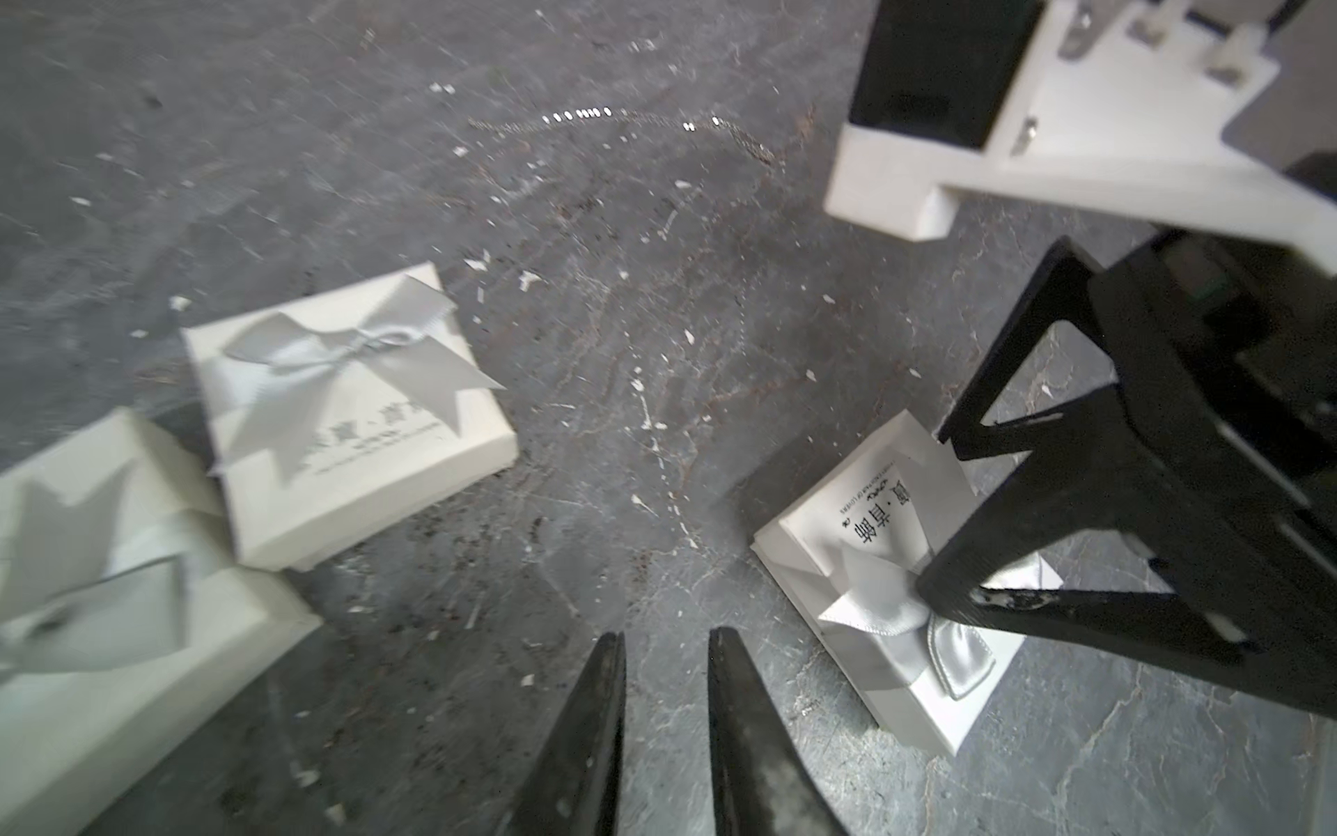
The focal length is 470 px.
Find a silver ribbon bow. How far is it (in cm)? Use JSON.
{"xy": [299, 355], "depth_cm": 14.4}
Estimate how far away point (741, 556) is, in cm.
18.2
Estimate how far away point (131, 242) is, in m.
0.19
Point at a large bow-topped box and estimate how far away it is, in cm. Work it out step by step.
Pixel: (359, 425)
Opposite edges: (320, 294), (385, 527)
Apparent size = sqrt((385 - 320)^2 + (527 - 294)^2) = 242 px
Physical size: about 7.6 cm
Distance from the camera = focal length * physical size / apparent size = 470 * 7.6 / 242 = 14.8 cm
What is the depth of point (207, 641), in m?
0.11
